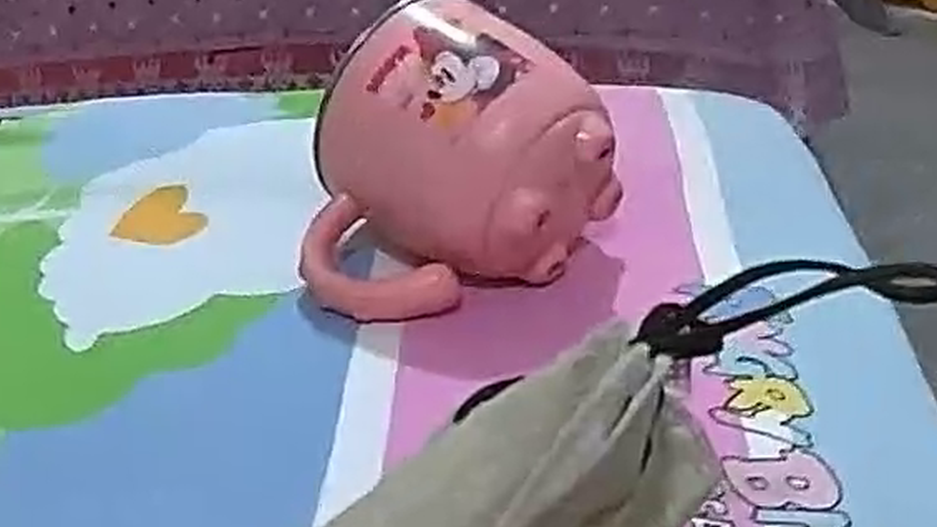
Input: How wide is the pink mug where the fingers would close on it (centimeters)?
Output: 9.1 centimetres.
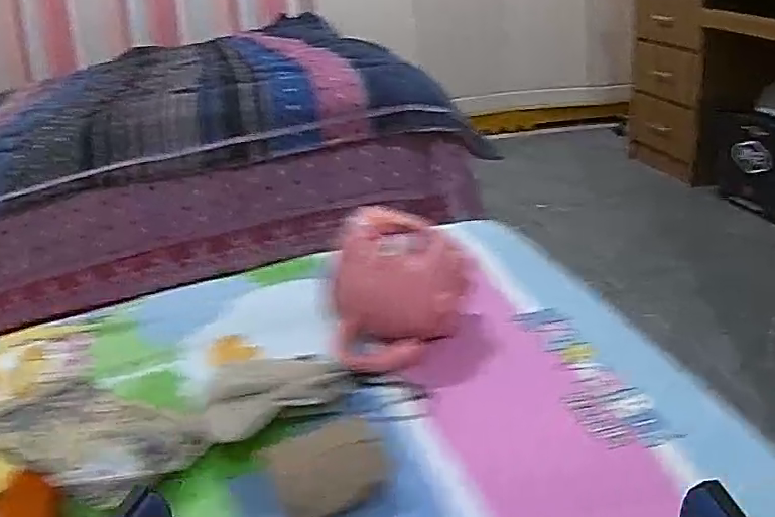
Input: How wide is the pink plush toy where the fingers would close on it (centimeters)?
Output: 7.6 centimetres.
